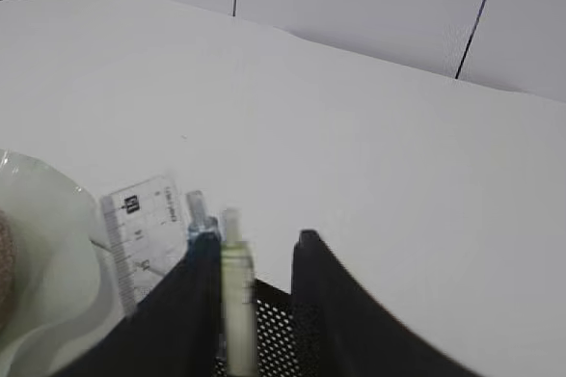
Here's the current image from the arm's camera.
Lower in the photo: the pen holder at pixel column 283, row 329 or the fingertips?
The pen holder at pixel column 283, row 329 is lower in the photo.
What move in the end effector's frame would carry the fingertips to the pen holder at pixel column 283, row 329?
Move the gripper 10 mm to the right, 56 mm down and 27 mm forward.
